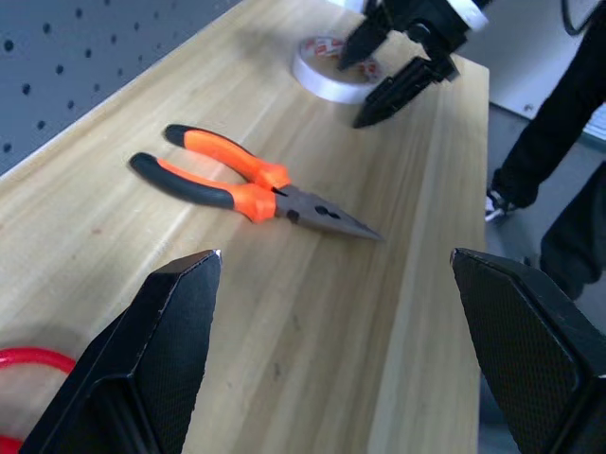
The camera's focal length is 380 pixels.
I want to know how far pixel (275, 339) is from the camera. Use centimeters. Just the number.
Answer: 18.9
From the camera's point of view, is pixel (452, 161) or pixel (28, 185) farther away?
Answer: pixel (452, 161)
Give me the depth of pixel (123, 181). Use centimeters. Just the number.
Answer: 22.3
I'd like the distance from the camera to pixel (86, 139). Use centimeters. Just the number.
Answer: 23.5
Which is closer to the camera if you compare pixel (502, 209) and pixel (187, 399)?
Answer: pixel (187, 399)
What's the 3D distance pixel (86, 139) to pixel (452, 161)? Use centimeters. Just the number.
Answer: 27.6
